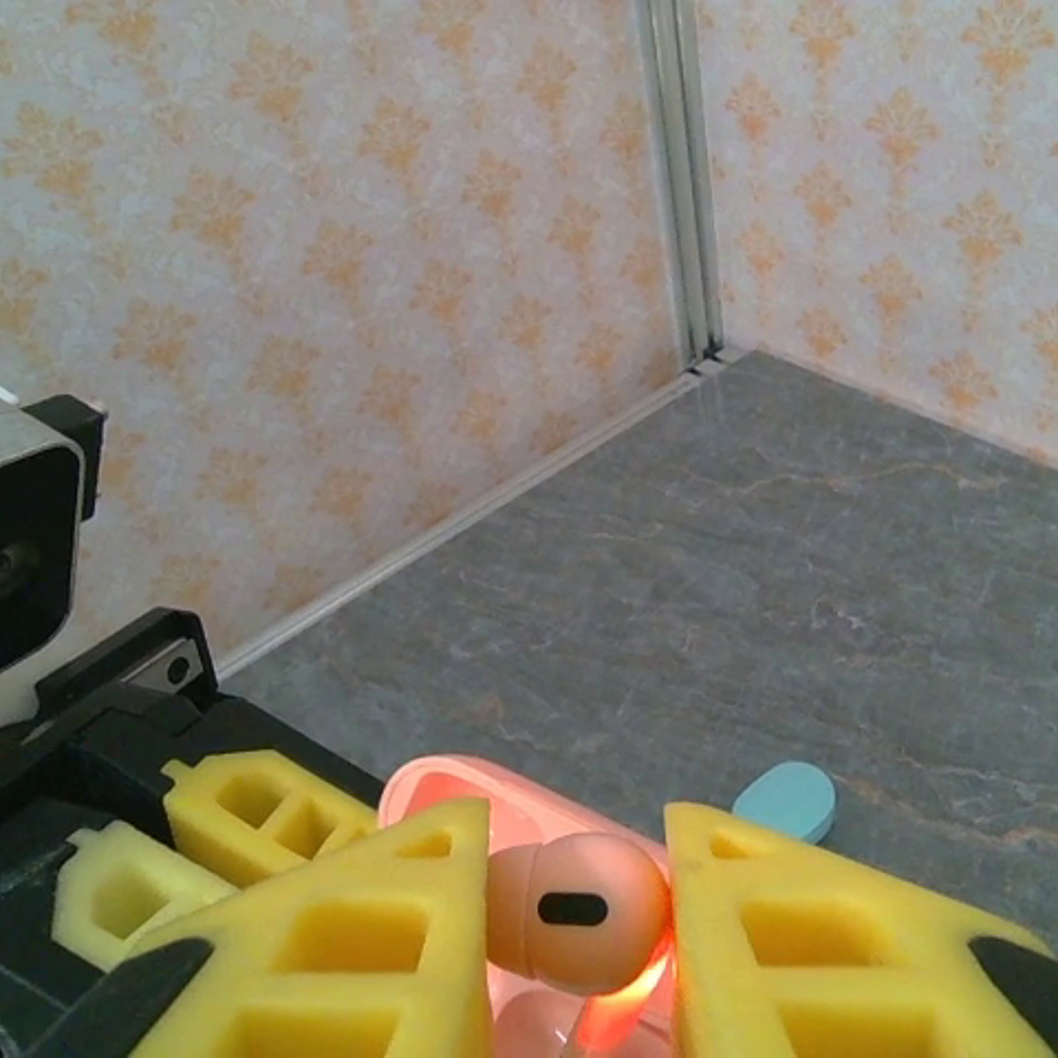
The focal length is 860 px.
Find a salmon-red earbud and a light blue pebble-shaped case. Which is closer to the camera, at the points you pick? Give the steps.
Salmon-red earbud: at (574, 904), depth: about 8.3 cm
Light blue pebble-shaped case: at (783, 799), depth: about 45.4 cm
Compare the depths: 8.3 < 45.4
Closer: salmon-red earbud
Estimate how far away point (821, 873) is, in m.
0.074
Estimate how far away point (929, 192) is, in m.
0.626
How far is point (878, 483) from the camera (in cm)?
66.5
